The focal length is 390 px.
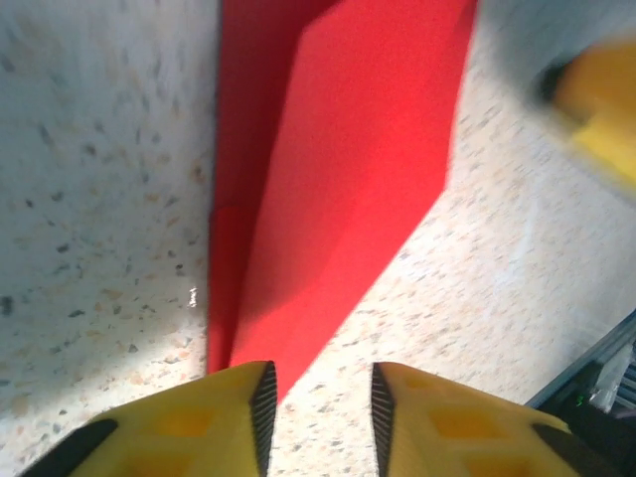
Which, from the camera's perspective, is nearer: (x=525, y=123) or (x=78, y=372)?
(x=78, y=372)

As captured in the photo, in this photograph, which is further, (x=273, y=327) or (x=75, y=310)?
(x=273, y=327)

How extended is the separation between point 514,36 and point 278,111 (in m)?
0.115

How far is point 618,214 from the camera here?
0.330m

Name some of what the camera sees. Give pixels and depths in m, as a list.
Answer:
- plane (338, 149): 0.118 m

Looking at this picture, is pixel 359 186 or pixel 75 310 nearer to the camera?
pixel 75 310

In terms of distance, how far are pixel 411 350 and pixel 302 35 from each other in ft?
0.473

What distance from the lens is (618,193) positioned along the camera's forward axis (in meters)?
0.309

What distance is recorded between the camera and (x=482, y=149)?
0.547ft

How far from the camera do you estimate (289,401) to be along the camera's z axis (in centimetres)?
14.1

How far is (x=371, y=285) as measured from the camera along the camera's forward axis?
0.149 meters

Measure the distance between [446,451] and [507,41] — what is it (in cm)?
15.7

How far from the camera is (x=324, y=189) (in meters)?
0.119

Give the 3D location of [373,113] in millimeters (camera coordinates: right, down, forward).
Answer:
(17, -39, 122)

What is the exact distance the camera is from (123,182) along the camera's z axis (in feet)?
0.275

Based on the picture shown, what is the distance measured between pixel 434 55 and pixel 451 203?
61mm

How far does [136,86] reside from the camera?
0.080 meters

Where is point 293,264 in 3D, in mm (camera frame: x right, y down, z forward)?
(-8, 8, 121)
